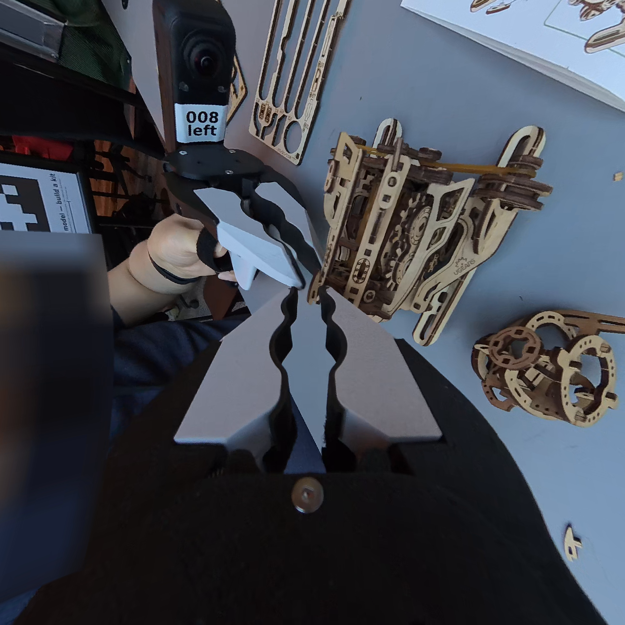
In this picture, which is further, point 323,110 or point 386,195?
point 323,110

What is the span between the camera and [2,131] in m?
0.767

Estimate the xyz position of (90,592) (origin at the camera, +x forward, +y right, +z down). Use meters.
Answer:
(0.039, -0.033, 0.042)

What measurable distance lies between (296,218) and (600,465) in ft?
0.751

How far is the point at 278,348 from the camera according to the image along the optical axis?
9.8 cm

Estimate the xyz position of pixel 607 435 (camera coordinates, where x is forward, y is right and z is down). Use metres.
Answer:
(0.141, 0.158, 0.066)

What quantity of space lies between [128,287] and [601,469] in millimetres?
523

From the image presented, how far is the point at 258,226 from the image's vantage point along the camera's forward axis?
0.537ft

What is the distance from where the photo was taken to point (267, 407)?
0.071 metres

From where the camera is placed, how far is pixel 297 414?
35.1cm

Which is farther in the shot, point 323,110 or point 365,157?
point 323,110

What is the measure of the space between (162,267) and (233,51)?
0.700ft

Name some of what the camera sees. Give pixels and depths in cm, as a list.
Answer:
- grey table (553,485): 16.0 cm
- emptied laser-cut part sheet (291,77): 23.3 cm
- wooden gear model (423,230): 12.7 cm
- open instruction booklet (541,40): 12.3 cm

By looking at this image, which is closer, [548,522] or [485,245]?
[485,245]

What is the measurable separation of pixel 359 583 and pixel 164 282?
41.2cm

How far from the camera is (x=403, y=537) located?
45mm

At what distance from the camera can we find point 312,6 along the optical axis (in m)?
0.210

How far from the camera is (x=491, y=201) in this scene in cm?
11.8
